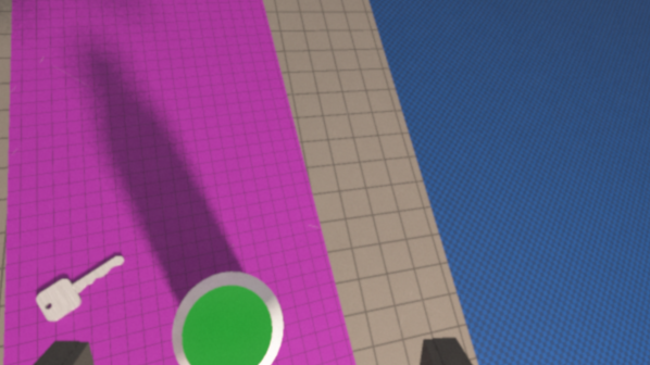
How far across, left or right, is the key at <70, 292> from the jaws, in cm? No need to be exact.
left: 14 cm
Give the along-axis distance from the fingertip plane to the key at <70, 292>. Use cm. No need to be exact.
14 cm
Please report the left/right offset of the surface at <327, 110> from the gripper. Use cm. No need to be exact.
right: 4 cm
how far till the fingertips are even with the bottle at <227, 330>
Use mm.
28 mm
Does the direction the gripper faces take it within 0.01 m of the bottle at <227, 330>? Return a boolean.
false
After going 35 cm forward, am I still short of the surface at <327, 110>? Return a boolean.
false
